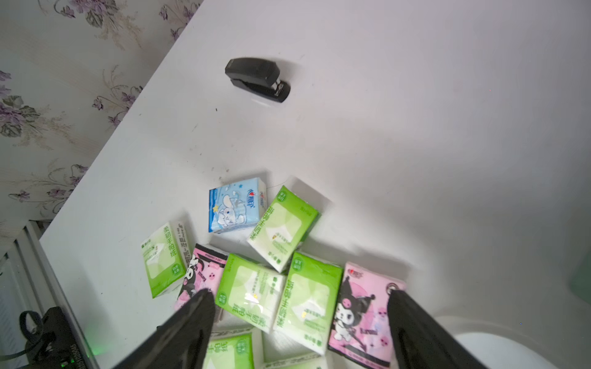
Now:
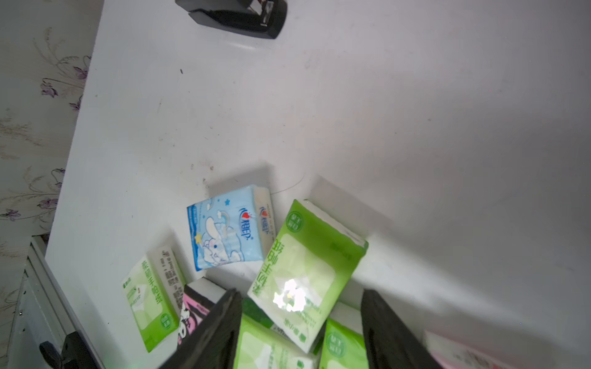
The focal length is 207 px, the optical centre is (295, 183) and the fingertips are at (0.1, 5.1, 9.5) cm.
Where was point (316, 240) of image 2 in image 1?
[293, 206]
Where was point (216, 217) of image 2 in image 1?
[231, 194]
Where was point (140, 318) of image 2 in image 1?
[152, 269]
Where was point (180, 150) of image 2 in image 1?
[205, 157]
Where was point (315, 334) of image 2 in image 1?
[286, 260]
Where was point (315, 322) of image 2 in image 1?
[287, 251]
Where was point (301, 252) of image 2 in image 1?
[283, 212]
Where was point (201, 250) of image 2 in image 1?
[217, 216]
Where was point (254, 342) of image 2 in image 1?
[245, 271]
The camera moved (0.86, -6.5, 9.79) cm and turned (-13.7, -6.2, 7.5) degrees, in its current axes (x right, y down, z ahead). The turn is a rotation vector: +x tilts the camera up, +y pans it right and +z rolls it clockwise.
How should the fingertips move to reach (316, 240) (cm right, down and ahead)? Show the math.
In image 1: (293, 206)
Lens distortion: small
With the camera's turn undone = (293, 206) rotated by (13.7, 6.2, -7.5) degrees = (315, 155)
Disparity in y = 155 - 240 = -85 px
Pixels from centre = 155 - 183 = -28 px
Depth = (focal length × move down - pixels from centre × move ahead) / disparity = (207 × (-6.5) - (-28) × 9.79) / (-85) = (-1345.5 - (-274.12)) / (-85) = -1071.38 / (-85) = 12.6 cm
Right of the camera ≈ 1.3 cm
Down from the camera ≈ 3.3 cm
Offset = (right, down, depth) - fingertips = (1.3, 3.3, 12.6) - (0.1, 5.1, 9.5) = (1.2, -1.8, 3.1) cm
Between the fingers? no
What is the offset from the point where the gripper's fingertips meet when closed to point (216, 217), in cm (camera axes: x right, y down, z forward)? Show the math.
In image 1: (231, 194)
Lens distortion: small
With the camera's turn undone = (231, 194) rotated by (13.7, 6.2, -7.5) degrees = (253, 151)
Disparity in y = 151 - 217 = -66 px
Pixels from centre = 151 - 183 = -32 px
Depth = (focal length × move down - pixels from centre × move ahead) / disparity = (207 × (-6.5) - (-32) × 9.79) / (-66) = (-1345.5 - (-313.28)) / (-66) = -1032.22 / (-66) = 15.6 cm
Right of the camera ≈ -5.9 cm
Down from the camera ≈ 2.4 cm
Offset = (right, down, depth) - fingertips = (-5.9, 2.4, 15.6) - (0.1, 5.1, 9.5) = (-6.0, -2.7, 6.1) cm
Between the fingers? no
